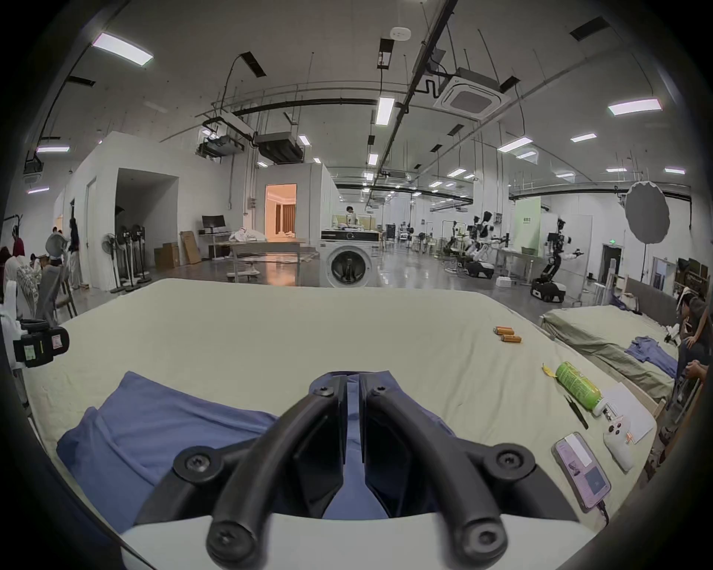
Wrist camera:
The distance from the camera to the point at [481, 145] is 5.20m.
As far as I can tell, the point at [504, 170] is 5.30m from the camera.
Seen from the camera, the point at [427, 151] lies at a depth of 7.44m.
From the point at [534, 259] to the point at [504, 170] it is 3.81m.
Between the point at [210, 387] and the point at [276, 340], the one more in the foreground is the point at [210, 387].
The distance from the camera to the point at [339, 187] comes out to 7.74m.
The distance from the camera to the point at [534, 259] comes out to 3.64m.
